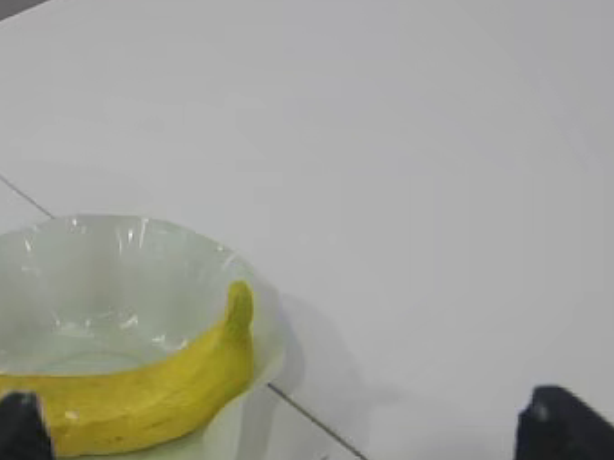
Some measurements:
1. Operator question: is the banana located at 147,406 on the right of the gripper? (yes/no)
no
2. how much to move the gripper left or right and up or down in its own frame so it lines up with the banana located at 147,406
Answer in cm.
left: 6.2 centimeters, down: 19.6 centimeters
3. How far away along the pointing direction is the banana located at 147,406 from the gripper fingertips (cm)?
about 27.5 centimeters
